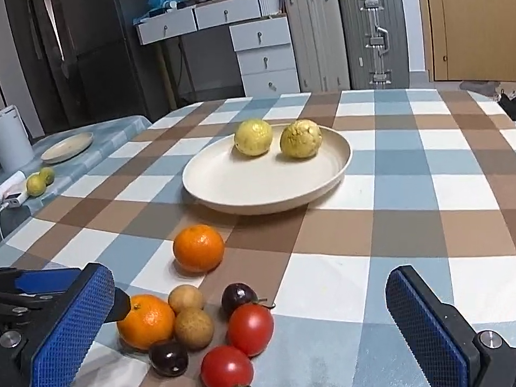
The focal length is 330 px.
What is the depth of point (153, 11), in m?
1.899
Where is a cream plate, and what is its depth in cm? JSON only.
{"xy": [235, 190], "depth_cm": 37.8}
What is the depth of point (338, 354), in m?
0.180
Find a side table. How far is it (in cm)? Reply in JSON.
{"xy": [83, 161], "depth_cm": 87.2}
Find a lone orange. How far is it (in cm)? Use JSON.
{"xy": [198, 248], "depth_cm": 25.9}
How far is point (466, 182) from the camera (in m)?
0.300
